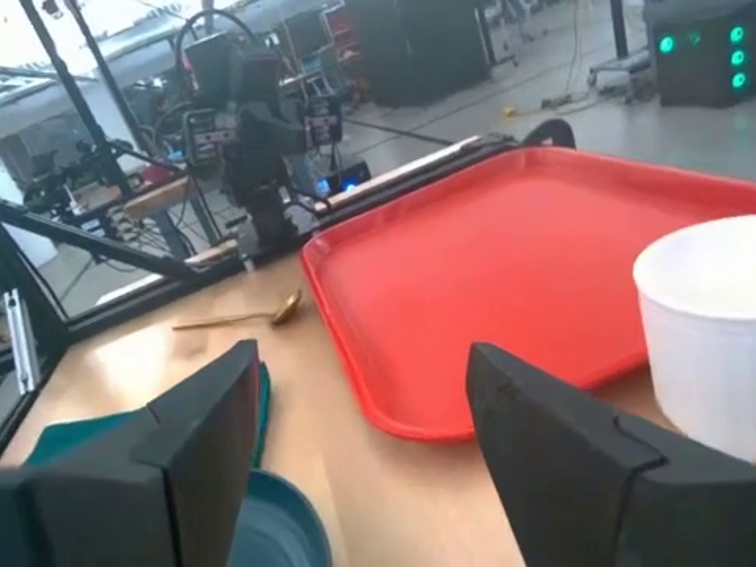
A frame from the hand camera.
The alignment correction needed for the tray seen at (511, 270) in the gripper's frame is 17 centimeters right and 10 centimeters down.
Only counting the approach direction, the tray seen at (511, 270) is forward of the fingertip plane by 36 centimeters.
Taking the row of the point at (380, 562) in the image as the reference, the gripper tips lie above it.
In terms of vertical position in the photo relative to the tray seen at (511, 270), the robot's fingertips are further down.
